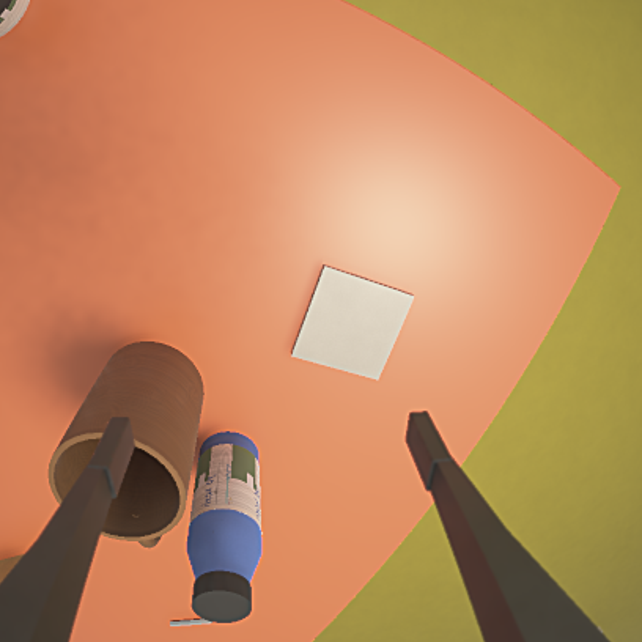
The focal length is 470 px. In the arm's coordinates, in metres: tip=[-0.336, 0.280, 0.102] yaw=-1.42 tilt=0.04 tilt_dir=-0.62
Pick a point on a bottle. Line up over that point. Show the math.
Bottle: pixel (225, 527)
Going straight down, the gripper lands at: (260, 278)
Gap right in the picture ≈ -0.022 m
Gap up in the picture ≈ -0.107 m
Picture right, in the arm's axes = (cos(yaw), sin(yaw)) = (cos(-1.42), sin(-1.42)) = (0.150, -0.989)
Picture up, in the arm's axes = (-sin(yaw), cos(yaw)) = (0.989, 0.150)
Move = gap right × picture right + gap up × picture up = -0.022 × (0.150, -0.989) + (-0.107) × (0.989, 0.150) = (-0.109, 0.006) m
New position = tip + move = (-0.336, 0.280) + (-0.109, 0.006) = (-0.445, 0.286) m
Distance to move = √((-0.109)² + 0.006²) = 0.109 m
Lined up before the move (within 0.02 m)? 0.109 ≥ 0.02, so no
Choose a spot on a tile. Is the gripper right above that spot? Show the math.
Tile: pixel (351, 323)
Going straight down, the gripper lands at: (260, 278)
Gap right in the picture ≈ 0.056 m
Gap up in the picture ≈ -0.027 m
Picture right, in the arm's axes = (cos(yaw), sin(yaw)) = (cos(-1.42), sin(-1.42)) = (0.150, -0.989)
Picture up, in the arm's axes = (-sin(yaw), cos(yaw)) = (0.989, 0.150)
Move = gap right × picture right + gap up × picture up = 0.056 × (0.150, -0.989) + (-0.027) × (0.989, 0.150) = (-0.018, -0.059) m
New position = tip + move = (-0.336, 0.280) + (-0.018, -0.059) = (-0.354, 0.221) m
Distance to move = √((-0.018)² + (-0.059)²) = 0.062 m
Lined up (within 0.02 m)? 0.062 ≥ 0.02, so no
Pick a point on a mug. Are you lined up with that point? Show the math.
Mug: pixel (159, 428)
Going straight down, the gripper lands at: (260, 278)
Gap right in the picture ≈ -0.050 m
Gap up in the picture ≈ -0.047 m
Picture right, in the arm's axes = (cos(yaw), sin(yaw)) = (cos(-1.42), sin(-1.42)) = (0.150, -0.989)
Picture up, in the arm's axes = (-sin(yaw), cos(yaw)) = (0.989, 0.150)
Move = gap right × picture right + gap up × picture up = -0.050 × (0.150, -0.989) + (-0.047) × (0.989, 0.150) = (-0.054, 0.042) m
New position = tip + move = (-0.336, 0.280) + (-0.054, 0.042) = (-0.390, 0.322) m
Distance to move = √((-0.054)² + 0.042²) = 0.068 m
Lined up (within 0.02 m)? 0.068 ≥ 0.02, so no
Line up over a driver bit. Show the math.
Driver bit: pixel (188, 622)
Going straight down, the gripper lands at: (260, 278)
Gap right in the picture ≈ -0.081 m
Gap up in the picture ≈ -0.338 m
Picture right, in the arm's axes = (cos(yaw), sin(yaw)) = (cos(-1.42), sin(-1.42)) = (0.150, -0.989)
Picture up, in the arm's axes = (-sin(yaw), cos(yaw)) = (0.989, 0.150)
Move = gap right × picture right + gap up × picture up = -0.081 × (0.150, -0.989) + (-0.338) × (0.989, 0.150) = (-0.346, 0.029) m
New position = tip + move = (-0.336, 0.280) + (-0.346, 0.029) = (-0.682, 0.309) m
Distance to move = √((-0.346)² + 0.029²) = 0.347 m
Lined up before the move (within 0.02 m)? 0.347 ≥ 0.02, so no
